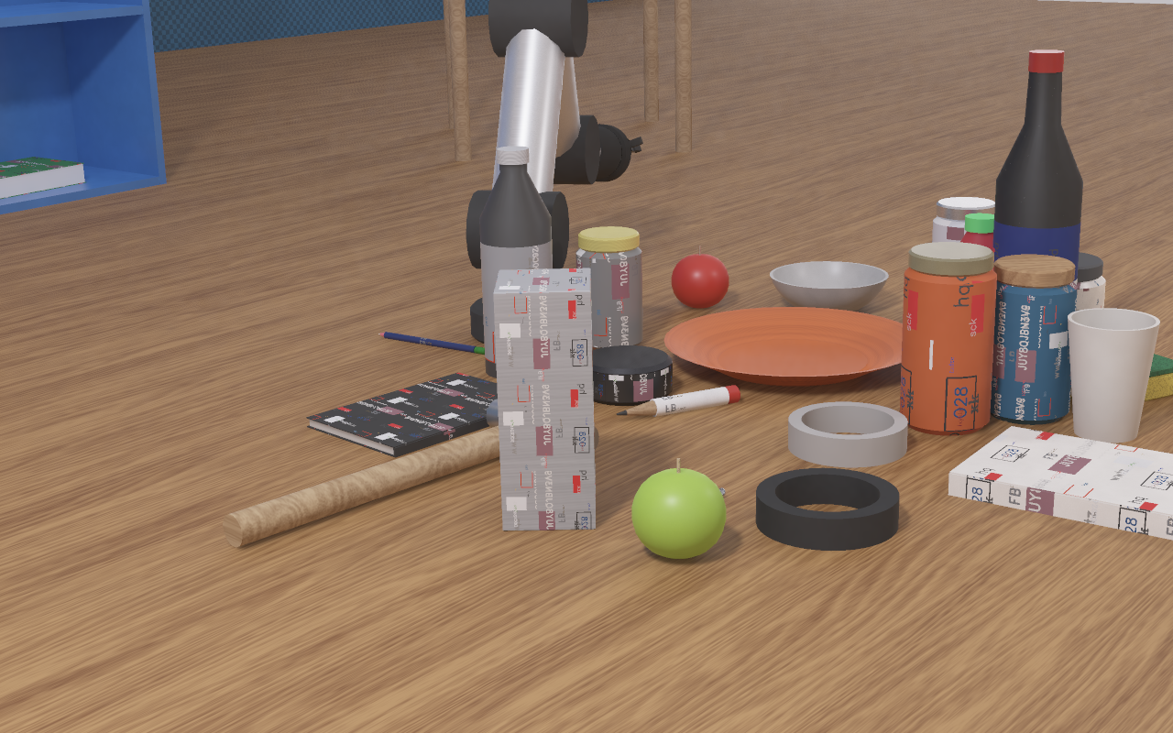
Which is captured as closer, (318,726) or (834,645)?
(318,726)

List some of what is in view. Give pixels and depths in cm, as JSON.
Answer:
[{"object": "jar", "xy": [613, 284], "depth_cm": 162.3}]

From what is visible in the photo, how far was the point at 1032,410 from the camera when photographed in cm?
139.5

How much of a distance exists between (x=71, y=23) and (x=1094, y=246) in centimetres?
165.6

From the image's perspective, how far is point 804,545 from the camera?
115.8 cm

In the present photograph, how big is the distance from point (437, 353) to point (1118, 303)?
29.21 inches

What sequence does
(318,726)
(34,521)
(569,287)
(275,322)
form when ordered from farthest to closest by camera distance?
(275,322) > (34,521) > (569,287) > (318,726)

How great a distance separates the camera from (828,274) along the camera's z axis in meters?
1.84

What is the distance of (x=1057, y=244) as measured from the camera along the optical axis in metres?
1.46

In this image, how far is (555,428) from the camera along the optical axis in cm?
117.9

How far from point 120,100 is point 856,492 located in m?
1.79

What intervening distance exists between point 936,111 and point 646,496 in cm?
228.5

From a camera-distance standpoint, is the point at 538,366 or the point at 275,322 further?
the point at 275,322

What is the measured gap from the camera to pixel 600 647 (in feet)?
3.34

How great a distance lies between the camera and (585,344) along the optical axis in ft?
3.81

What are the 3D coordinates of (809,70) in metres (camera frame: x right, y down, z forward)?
(0.538, -0.715, 3.961)

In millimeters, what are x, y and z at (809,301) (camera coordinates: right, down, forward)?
(237, -69, 1743)

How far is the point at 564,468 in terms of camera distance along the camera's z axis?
118.7 centimetres
